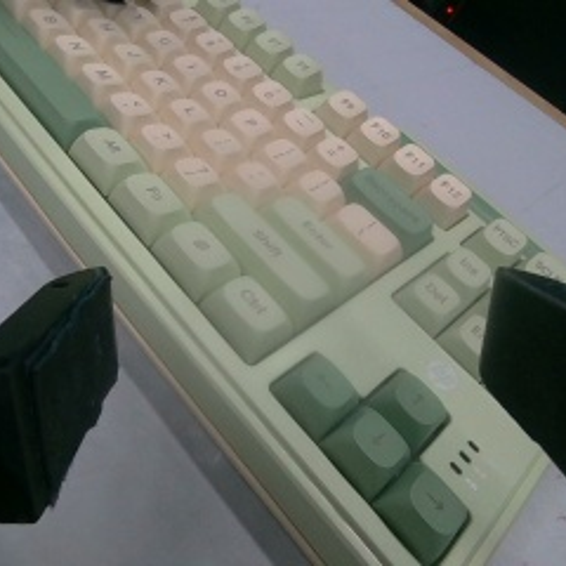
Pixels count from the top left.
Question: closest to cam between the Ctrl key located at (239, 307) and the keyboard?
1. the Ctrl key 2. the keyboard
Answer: 1.

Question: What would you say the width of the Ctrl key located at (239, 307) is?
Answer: 2.2cm

